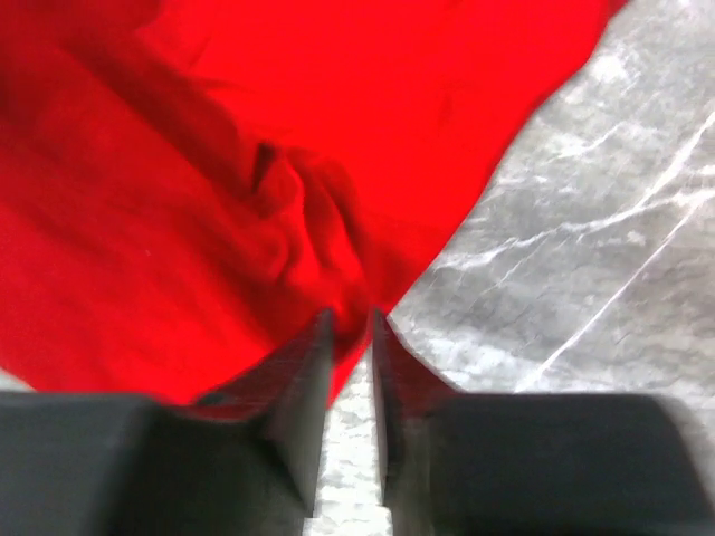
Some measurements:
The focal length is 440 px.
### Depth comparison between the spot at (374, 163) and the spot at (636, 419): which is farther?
spot at (374, 163)

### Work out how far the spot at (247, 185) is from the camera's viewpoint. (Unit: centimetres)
19.3

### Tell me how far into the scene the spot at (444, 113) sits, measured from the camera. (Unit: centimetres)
18.2

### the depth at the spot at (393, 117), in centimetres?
18.4

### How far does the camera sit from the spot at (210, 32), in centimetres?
18.0

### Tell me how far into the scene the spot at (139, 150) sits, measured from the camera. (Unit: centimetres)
19.5

